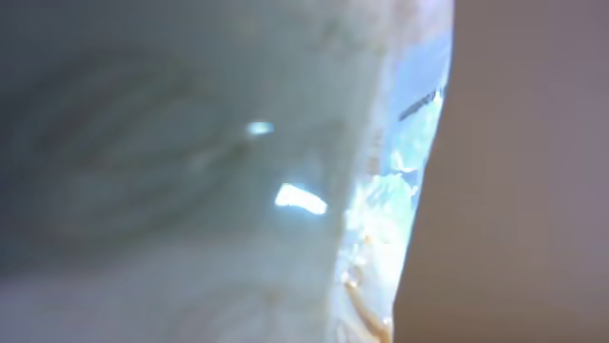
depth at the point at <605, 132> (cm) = 24.0
